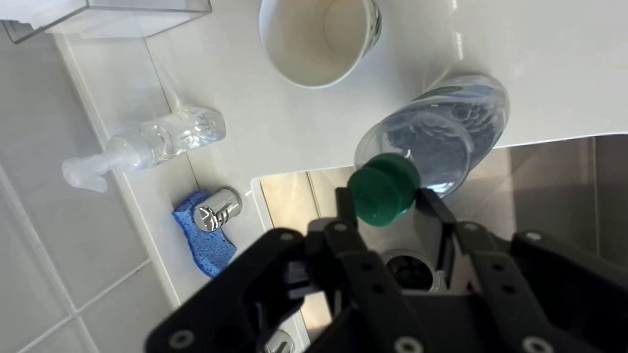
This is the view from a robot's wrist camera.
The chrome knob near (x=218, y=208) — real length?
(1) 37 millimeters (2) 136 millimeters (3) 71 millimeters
3
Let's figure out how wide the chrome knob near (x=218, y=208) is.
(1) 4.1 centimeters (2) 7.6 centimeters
1
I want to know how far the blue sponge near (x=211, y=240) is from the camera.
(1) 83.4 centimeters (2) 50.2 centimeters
2
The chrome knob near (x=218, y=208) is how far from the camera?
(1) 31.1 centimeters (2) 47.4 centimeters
2
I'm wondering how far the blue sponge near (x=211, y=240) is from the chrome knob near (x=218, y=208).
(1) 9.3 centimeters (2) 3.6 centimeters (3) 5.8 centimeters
3
